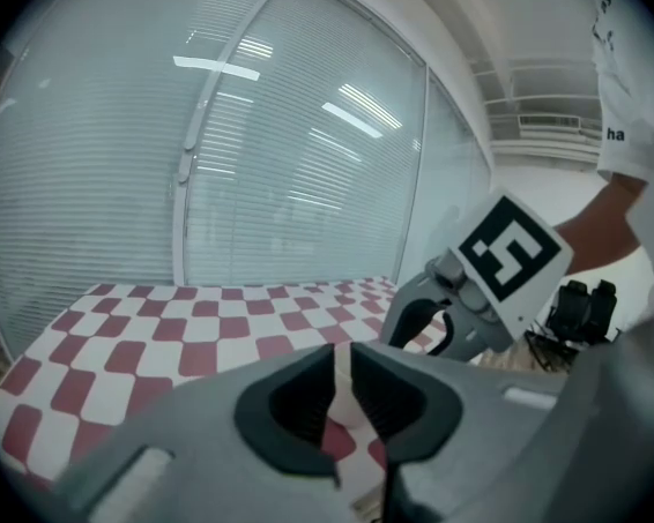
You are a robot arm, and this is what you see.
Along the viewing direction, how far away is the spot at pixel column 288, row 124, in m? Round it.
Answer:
0.53 meters.
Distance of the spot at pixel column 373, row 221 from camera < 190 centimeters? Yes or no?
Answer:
Yes.
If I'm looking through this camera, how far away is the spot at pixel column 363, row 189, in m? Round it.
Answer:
0.78 meters.
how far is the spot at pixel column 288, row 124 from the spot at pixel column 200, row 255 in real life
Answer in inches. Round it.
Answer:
22 inches.
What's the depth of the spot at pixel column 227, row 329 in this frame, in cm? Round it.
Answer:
34 centimeters.
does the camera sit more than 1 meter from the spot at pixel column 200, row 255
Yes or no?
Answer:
No.
